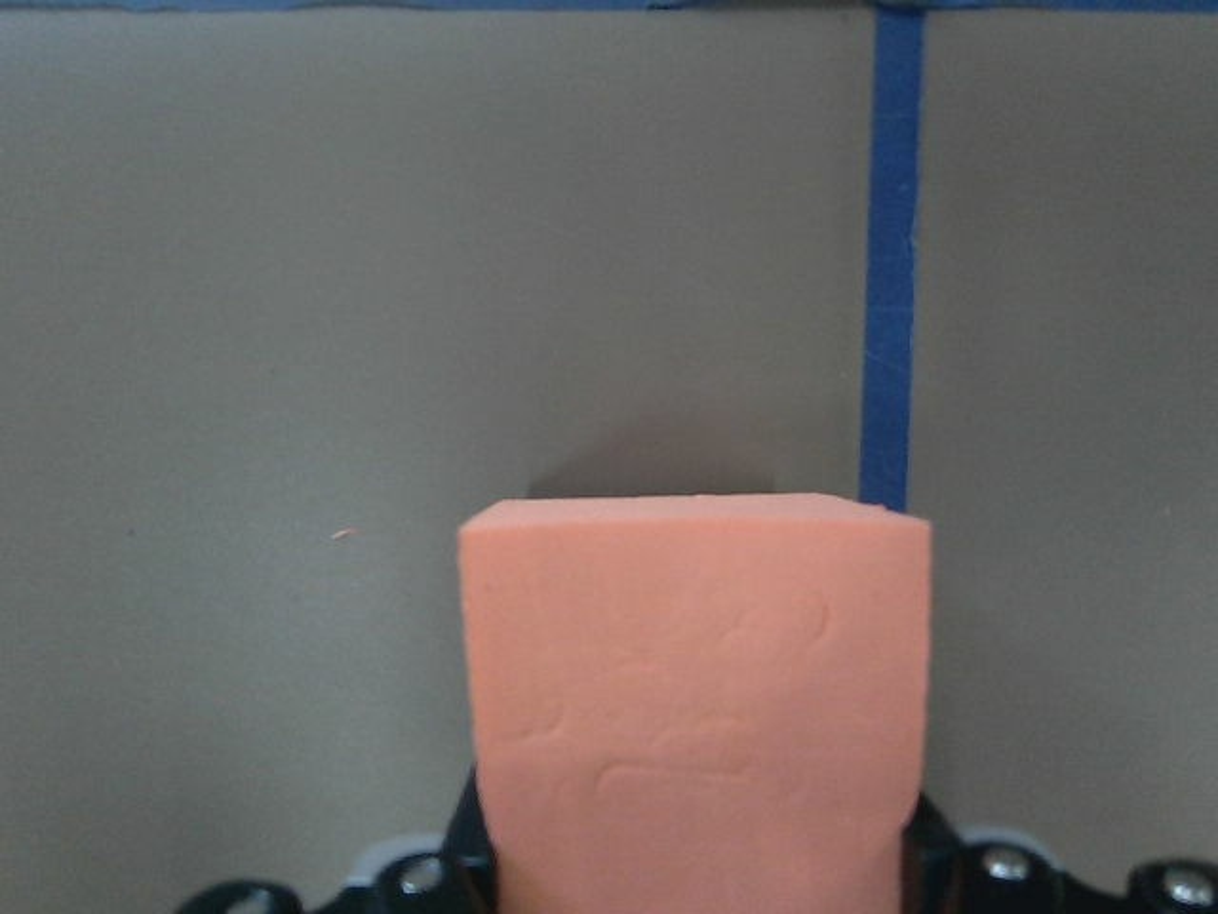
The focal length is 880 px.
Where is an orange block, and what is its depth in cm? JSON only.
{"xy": [699, 665], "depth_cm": 11.8}
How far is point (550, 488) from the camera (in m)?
0.185
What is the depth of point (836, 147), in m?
0.180
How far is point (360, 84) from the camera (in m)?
0.181
